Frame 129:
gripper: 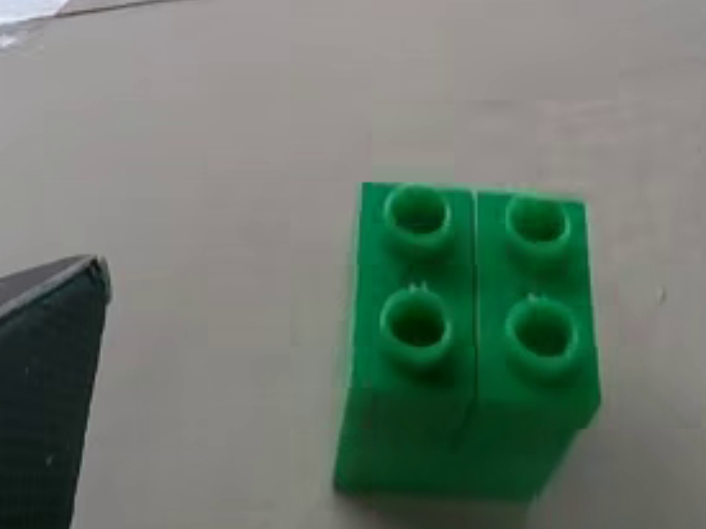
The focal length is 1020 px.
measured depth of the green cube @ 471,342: 0.124 m
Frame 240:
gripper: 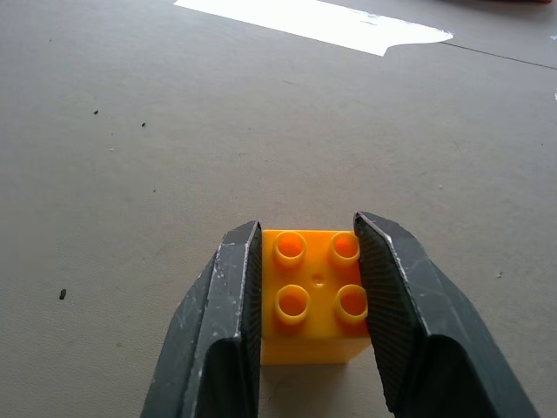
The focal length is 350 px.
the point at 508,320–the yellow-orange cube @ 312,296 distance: 0.085 m
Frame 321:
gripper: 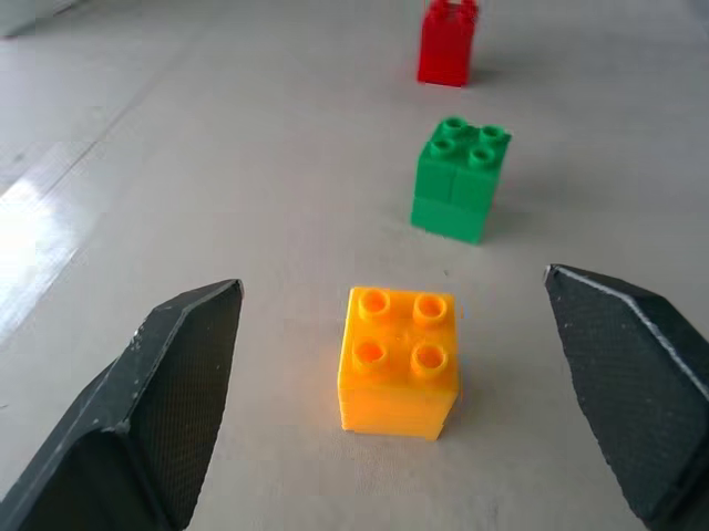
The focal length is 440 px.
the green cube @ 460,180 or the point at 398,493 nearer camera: the point at 398,493
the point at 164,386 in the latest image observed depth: 0.065 m
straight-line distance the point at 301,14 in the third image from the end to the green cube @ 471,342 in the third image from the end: 0.100 m
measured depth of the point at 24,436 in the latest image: 0.132 m
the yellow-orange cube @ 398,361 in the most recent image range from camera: 0.113 m
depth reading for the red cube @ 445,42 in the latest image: 0.253 m
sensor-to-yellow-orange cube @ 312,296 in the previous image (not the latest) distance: 0.090 m
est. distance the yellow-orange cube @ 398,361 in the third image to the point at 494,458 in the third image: 0.047 m
